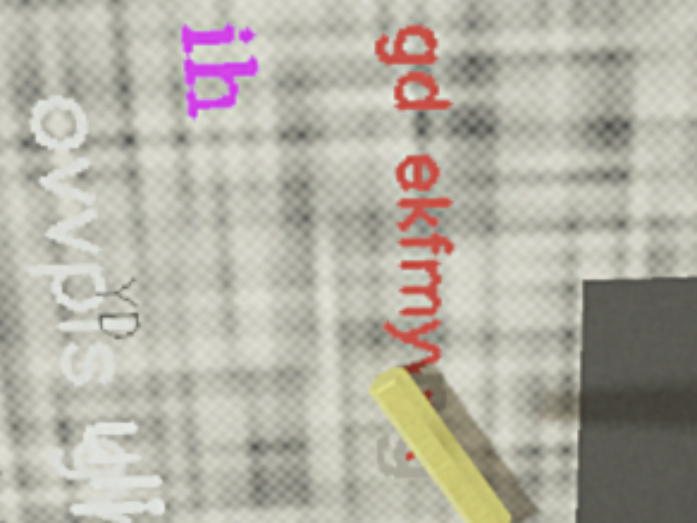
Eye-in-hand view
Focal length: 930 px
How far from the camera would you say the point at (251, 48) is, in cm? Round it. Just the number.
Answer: 14
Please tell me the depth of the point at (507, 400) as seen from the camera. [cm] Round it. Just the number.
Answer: 15
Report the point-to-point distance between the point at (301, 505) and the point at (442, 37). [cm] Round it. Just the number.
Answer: 8
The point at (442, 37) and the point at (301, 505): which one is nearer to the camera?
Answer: point at (442, 37)
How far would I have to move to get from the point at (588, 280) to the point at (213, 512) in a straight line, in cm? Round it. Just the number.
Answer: 7
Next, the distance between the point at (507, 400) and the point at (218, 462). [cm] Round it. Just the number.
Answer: 5
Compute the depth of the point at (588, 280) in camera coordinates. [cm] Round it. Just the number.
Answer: 14
